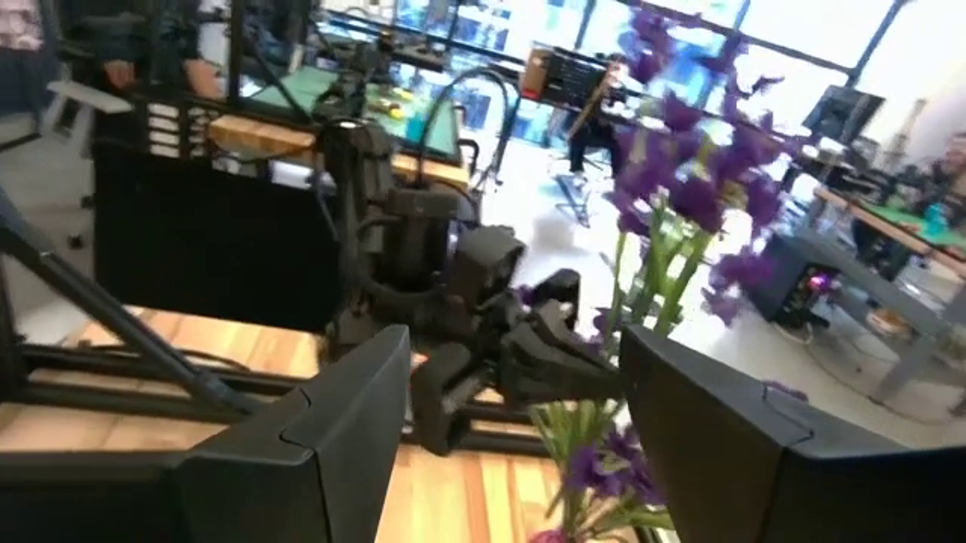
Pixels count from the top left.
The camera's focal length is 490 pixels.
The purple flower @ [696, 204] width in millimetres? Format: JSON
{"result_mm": 18}
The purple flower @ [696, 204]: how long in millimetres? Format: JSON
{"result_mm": 26}
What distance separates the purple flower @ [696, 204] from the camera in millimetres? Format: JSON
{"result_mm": 232}
